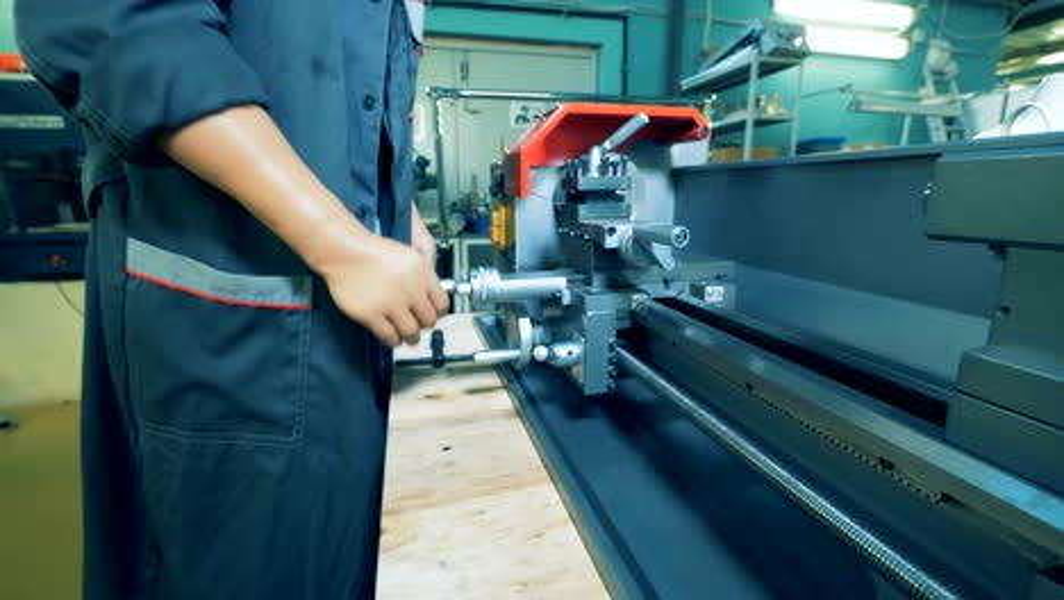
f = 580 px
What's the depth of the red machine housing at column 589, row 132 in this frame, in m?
1.239 metres
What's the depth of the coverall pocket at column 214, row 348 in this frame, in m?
0.543 metres
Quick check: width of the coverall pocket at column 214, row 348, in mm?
204 millimetres
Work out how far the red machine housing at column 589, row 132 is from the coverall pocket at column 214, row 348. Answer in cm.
90.8 centimetres
